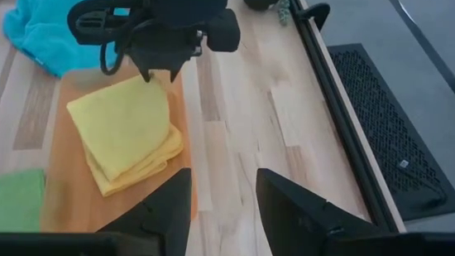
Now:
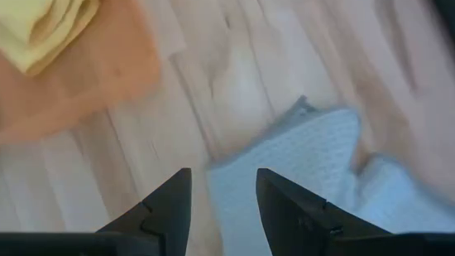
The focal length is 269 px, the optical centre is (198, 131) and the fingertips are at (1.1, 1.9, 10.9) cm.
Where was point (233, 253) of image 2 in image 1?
out of view
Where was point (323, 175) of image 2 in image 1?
out of view
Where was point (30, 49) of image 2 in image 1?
[111, 183]
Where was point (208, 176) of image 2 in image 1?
out of view
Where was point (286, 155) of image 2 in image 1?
out of view
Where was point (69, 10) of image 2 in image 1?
[147, 166]
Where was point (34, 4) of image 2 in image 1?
[122, 161]
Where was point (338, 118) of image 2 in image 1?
out of view
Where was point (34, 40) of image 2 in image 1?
[116, 180]
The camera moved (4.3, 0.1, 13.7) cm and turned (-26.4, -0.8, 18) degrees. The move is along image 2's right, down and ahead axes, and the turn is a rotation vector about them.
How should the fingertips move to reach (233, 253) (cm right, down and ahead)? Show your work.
Same point in image 1: out of view, so can't triangulate
Depth ≈ 22.6 cm
Right of the camera = (x - centre x) * depth / focal length = (233 - 198) * 22.6 / 269 = 2.9 cm
Down from the camera = (y - centre y) * depth / focal length = (253 - 131) * 22.6 / 269 = 10.2 cm
Offset = (right, down, depth) - fingertips = (2.9, 10.2, 22.6) - (1.1, 1.9, 10.9) = (1.8, 8.3, 11.7) cm
Is that point where the fingertips would close? no
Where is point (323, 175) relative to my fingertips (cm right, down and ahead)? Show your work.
Same point in image 1: out of view, so can't triangulate
Depth ≈ 21.6 cm
Right of the camera = (x - centre x) * depth / focal length = (323 - 198) * 21.6 / 269 = 10.0 cm
Down from the camera = (y - centre y) * depth / focal length = (175 - 131) * 21.6 / 269 = 3.5 cm
Offset = (right, down, depth) - fingertips = (10.0, 3.5, 21.6) - (1.1, 1.9, 10.9) = (8.9, 1.6, 10.7) cm
Is that point where the fingertips would close? no
